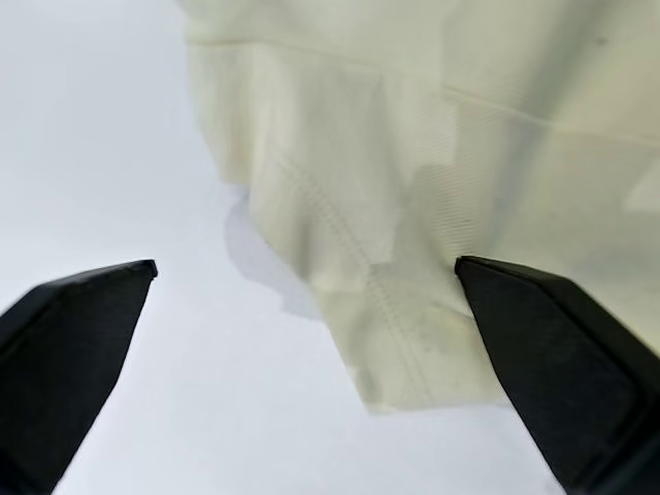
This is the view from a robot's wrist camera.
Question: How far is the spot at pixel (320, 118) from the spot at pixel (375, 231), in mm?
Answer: Best guess: 36 millimetres.

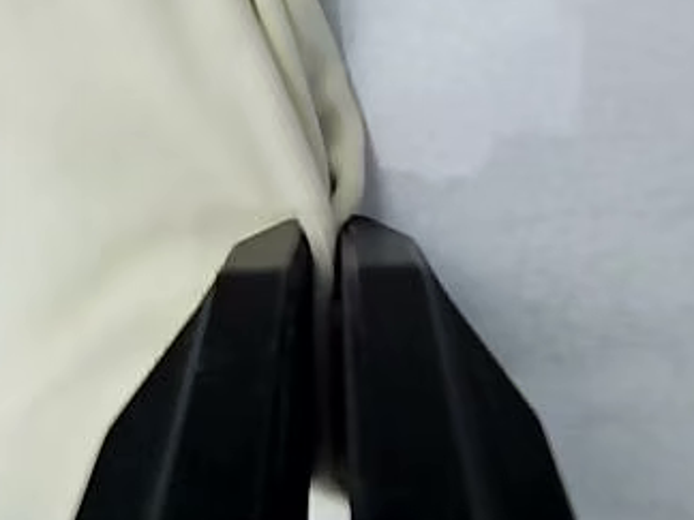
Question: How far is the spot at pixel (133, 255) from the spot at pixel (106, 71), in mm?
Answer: Best guess: 33 millimetres.

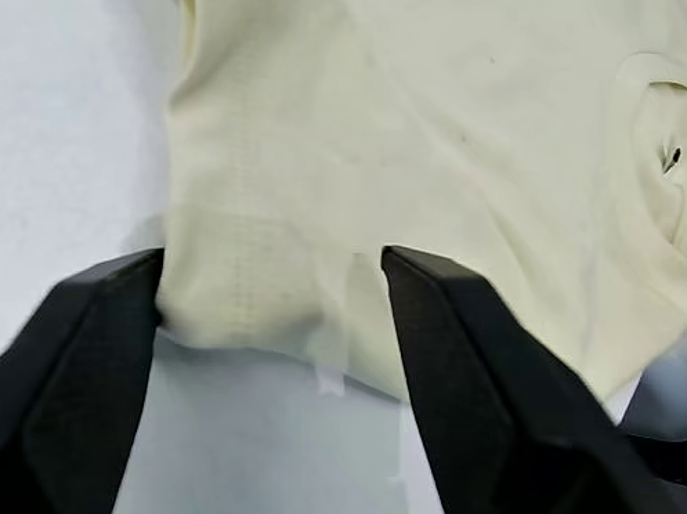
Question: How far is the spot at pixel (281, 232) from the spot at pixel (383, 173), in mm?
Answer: Best guess: 46 millimetres.

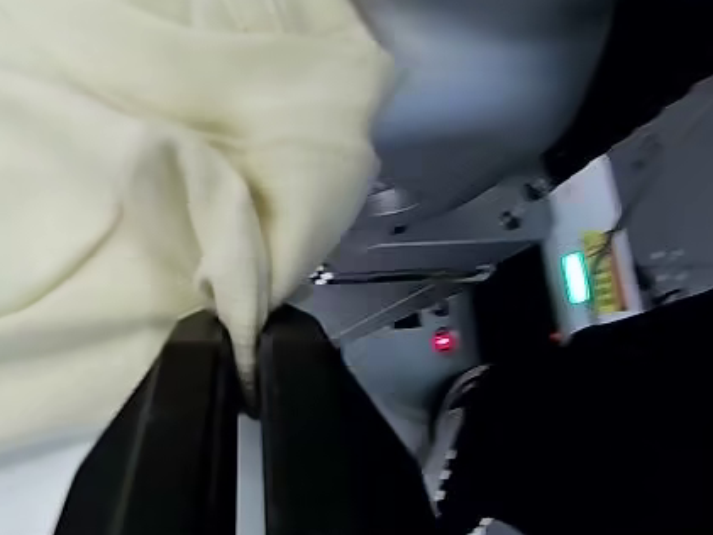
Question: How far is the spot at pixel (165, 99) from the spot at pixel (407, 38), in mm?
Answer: Best guess: 67 millimetres.

